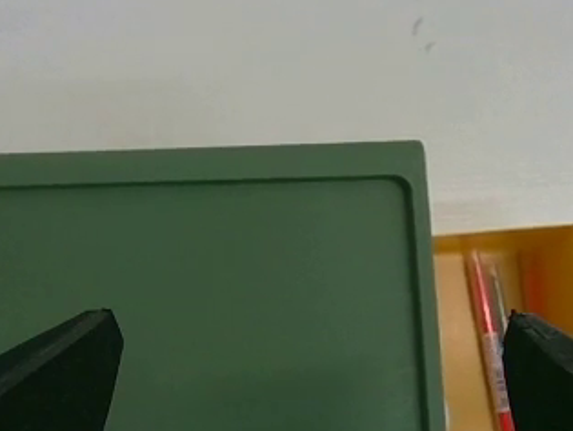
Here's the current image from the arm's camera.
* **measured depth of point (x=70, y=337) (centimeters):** 13.0
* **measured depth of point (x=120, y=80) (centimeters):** 47.2
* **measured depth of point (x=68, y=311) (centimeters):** 22.3
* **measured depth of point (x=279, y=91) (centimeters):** 47.1
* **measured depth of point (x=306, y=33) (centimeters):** 48.0
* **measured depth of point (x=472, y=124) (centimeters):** 46.9
